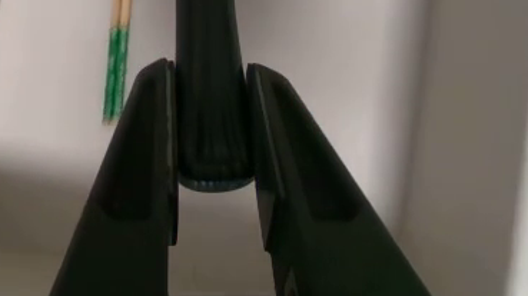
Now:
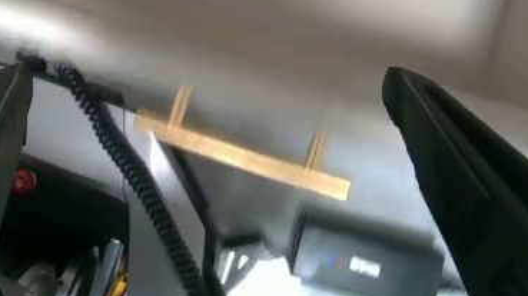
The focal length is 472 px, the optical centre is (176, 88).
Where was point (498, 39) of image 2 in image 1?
[412, 219]
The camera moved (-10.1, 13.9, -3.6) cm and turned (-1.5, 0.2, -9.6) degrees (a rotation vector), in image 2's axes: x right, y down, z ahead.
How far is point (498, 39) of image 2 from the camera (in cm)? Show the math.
In image 1: (412, 219)
Lens distortion: small
Without the rotation = (412, 219) rotated by (1.5, -0.2, 9.6) degrees = (384, 243)
Shift in y = 243 − 39 = 204 px
Pixels from centre = 243 − 88 = 155 px
Depth = (focal length × move down − pixels from centre × move ahead) ÷ shift = (472 × 13.9 − 155 × (-3.6)) ÷ 204 = (6560.8 − (-558)) ÷ 204 = 7118.8 ÷ 204 = 34.9 cm
